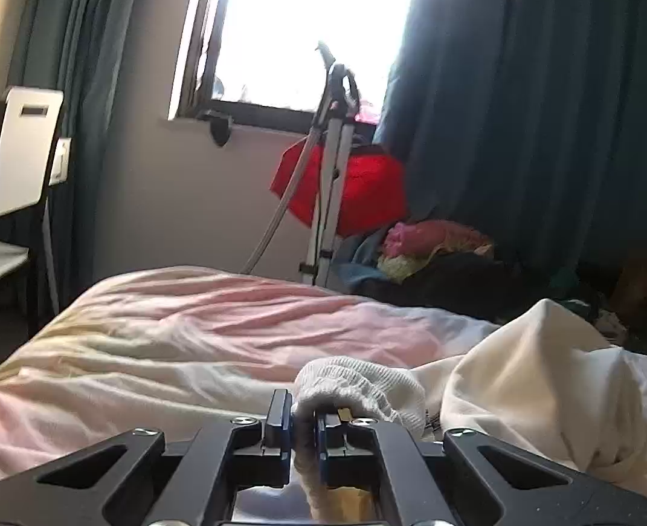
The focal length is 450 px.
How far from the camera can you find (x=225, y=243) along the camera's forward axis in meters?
1.77

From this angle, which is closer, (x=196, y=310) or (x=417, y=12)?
(x=196, y=310)

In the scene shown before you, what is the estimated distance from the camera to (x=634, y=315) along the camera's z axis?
1434 mm

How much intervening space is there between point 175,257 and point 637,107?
211.6cm

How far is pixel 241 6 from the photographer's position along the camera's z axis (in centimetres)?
165.3

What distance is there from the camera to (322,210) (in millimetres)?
1144

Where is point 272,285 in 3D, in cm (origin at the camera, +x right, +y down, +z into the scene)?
(-6.7, 2.9, 58.6)

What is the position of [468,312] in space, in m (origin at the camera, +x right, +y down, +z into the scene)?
(0.390, 0.128, 1.167)

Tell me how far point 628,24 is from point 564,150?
0.74m

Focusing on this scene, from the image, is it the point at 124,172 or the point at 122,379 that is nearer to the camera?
the point at 122,379

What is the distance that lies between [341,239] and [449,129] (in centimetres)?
59.9

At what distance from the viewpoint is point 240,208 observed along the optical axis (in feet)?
5.72

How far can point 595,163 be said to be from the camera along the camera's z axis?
159.8 cm

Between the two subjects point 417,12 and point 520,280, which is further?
point 417,12

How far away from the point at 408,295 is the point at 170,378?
3.177ft

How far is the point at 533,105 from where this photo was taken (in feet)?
5.04

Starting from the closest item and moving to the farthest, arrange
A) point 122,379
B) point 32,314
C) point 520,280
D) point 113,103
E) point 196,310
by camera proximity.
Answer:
point 122,379, point 196,310, point 520,280, point 32,314, point 113,103

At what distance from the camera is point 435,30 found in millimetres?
1494

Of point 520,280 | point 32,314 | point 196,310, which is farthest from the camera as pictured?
point 32,314

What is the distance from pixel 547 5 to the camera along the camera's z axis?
1431 millimetres

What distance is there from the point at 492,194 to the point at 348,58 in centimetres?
77.7

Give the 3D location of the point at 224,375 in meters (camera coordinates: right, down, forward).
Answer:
(-0.088, 0.100, 0.388)

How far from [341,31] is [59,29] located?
3.788 feet
